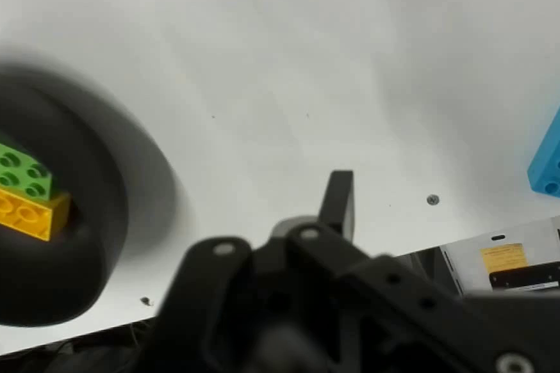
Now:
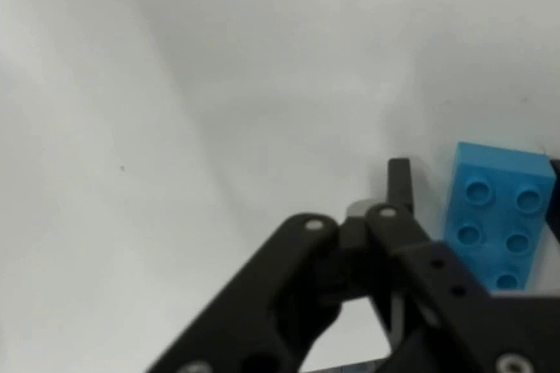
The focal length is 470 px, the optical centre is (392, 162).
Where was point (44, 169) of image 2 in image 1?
[244, 120]
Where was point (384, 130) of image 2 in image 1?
[495, 80]
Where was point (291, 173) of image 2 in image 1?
[426, 114]
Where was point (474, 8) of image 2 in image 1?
out of view
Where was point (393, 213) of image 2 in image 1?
on the gripper
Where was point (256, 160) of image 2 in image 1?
[402, 106]
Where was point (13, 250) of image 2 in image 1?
[215, 179]
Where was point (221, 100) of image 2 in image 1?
[379, 66]
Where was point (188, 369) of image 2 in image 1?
on the gripper
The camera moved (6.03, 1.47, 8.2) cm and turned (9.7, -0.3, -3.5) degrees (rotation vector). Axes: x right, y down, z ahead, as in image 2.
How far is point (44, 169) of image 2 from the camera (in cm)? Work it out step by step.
In image 1: (244, 120)
Lens distortion: small
With the camera's turn undone = (244, 120) rotated by (-9.7, 0.3, 3.5) degrees = (247, 191)
Parallax in x = 247 - 44 = 203 px
Pixels from centre = 247 - 392 = -145 px
Depth = (focal length * move right - pixels from centre * move ahead) / parallax = (470 * 6.03 - (-145) * 8.2) / 203 = (2834.1 - (-1189)) / 203 = 4023.1 / 203 = 19.8 cm
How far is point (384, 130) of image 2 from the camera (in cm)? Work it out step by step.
In image 1: (495, 80)
Lens distortion: small
With the camera's turn undone = (495, 80) rotated by (-9.7, 0.3, 3.5) degrees = (498, 167)
Parallax in x = 498 - 384 = 114 px
Pixels from centre = 498 - 392 = 106 px
Depth = (focal length * move right - pixels from centre * move ahead) / parallax = (470 * 6.03 - 106 * 8.2) / 114 = (2834.1 - 869.2) / 114 = 1964.9 / 114 = 17.2 cm
